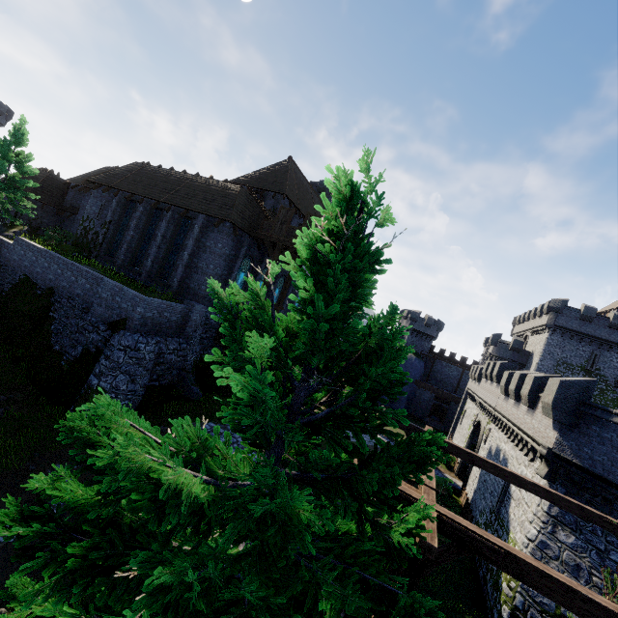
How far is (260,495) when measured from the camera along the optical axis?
2.01m

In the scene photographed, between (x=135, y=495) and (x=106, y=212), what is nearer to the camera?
(x=135, y=495)

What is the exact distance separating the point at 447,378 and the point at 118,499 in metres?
62.6

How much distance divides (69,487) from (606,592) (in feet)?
45.8

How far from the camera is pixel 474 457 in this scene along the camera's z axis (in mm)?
10125

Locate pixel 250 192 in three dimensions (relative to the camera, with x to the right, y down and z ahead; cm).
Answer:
(-445, -887, 2355)

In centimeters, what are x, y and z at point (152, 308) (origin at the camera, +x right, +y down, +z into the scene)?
(-836, -3, 1647)

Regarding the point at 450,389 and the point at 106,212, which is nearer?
the point at 106,212

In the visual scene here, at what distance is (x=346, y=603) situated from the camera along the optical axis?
1.82 meters

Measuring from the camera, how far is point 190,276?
21000 millimetres

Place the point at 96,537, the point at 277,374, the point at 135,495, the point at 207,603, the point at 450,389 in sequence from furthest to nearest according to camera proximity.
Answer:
the point at 450,389
the point at 277,374
the point at 96,537
the point at 135,495
the point at 207,603

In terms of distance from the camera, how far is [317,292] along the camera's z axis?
3203 mm

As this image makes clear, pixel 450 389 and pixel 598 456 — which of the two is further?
pixel 450 389

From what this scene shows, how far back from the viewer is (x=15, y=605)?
4.02 metres

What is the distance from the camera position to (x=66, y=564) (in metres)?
2.66

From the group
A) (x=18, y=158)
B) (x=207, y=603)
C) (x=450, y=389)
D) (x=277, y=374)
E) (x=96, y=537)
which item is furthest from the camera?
(x=450, y=389)

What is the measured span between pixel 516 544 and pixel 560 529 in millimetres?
2600

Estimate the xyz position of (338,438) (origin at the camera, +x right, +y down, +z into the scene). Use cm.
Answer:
(29, 127, 301)

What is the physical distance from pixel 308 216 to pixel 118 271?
559 inches

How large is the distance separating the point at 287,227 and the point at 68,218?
26258 millimetres

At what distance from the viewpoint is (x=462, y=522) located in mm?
5242

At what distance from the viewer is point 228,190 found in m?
22.3

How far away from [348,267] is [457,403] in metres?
55.7
